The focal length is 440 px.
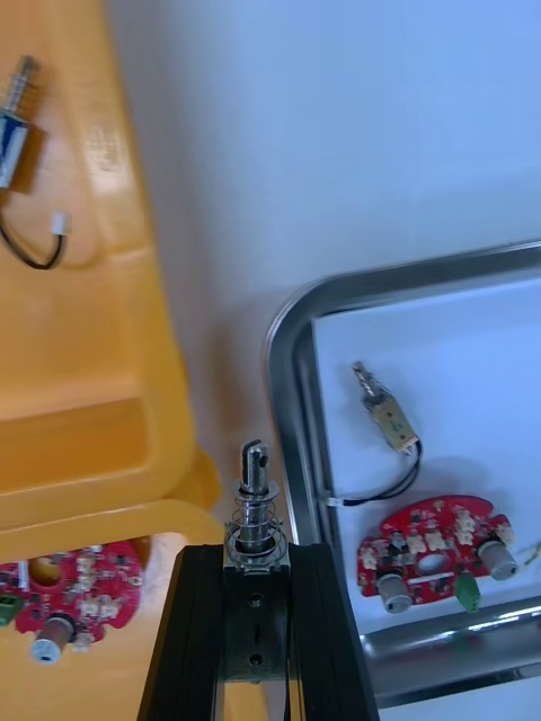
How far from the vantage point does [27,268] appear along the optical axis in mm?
205

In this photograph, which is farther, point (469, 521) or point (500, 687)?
point (500, 687)

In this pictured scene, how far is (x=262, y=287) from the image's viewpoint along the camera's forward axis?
21.8 centimetres

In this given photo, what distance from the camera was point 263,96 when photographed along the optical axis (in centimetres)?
19.6

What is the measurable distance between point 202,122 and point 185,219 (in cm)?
4.3

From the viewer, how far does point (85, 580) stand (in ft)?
0.77

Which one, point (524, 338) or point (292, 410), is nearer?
point (292, 410)

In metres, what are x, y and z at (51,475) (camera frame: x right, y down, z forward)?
(-0.080, 0.049, 0.169)

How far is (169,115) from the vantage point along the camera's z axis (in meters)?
0.20

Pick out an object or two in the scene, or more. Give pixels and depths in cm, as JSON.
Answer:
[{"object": "metal tray", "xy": [286, 371], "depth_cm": 20.2}]

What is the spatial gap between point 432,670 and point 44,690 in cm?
23.5

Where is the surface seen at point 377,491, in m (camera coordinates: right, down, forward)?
(0.066, 0.081, 0.251)

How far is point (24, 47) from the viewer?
18.1 centimetres

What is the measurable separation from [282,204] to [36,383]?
149 millimetres

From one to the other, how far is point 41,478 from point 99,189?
109mm

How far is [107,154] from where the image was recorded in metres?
0.14

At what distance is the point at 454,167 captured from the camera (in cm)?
21.1

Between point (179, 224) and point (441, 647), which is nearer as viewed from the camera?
point (179, 224)
